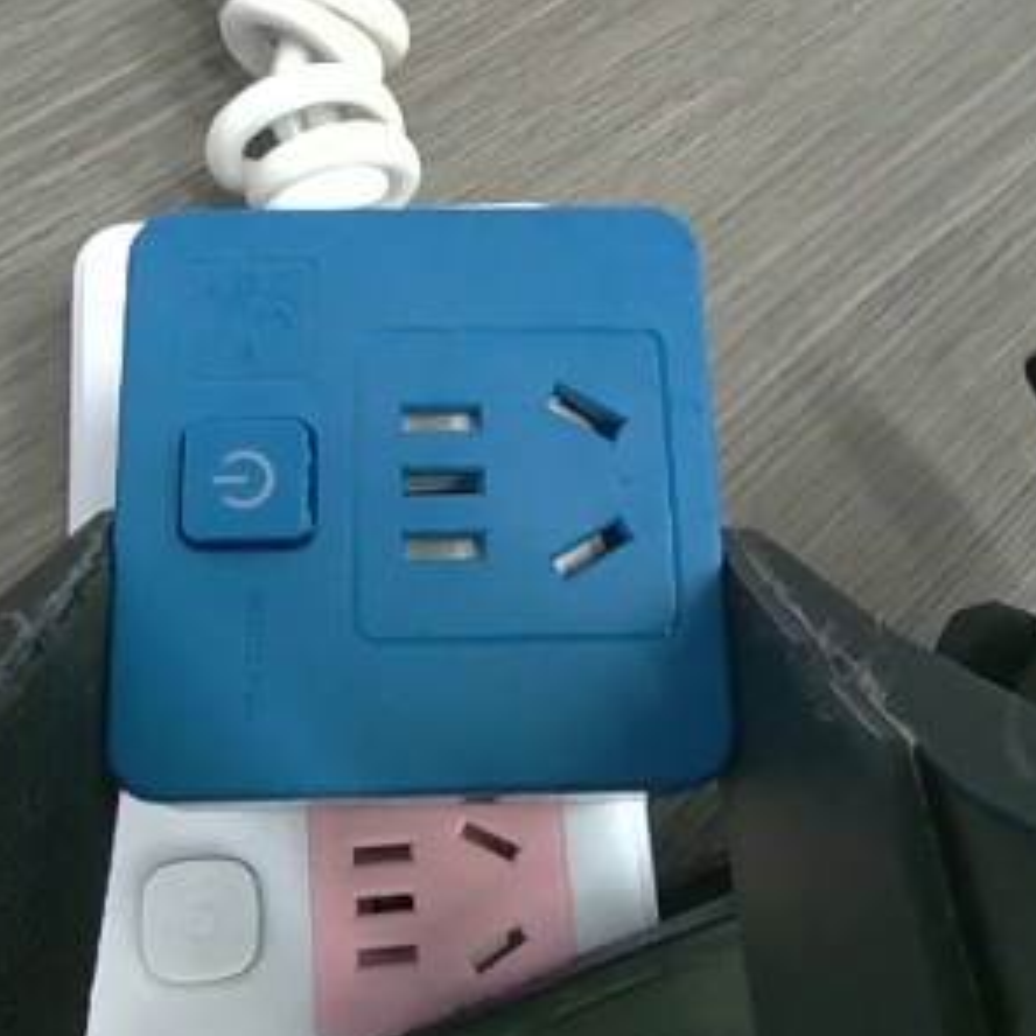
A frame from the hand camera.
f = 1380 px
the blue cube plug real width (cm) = 6
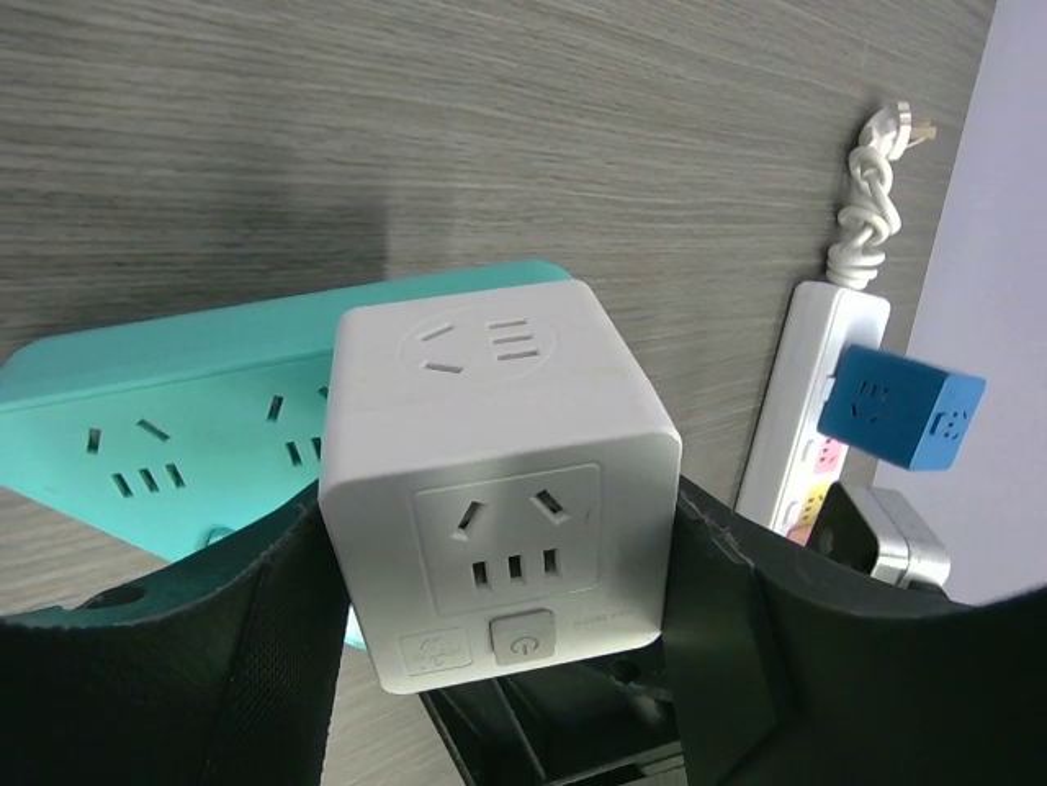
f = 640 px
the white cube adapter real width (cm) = 6
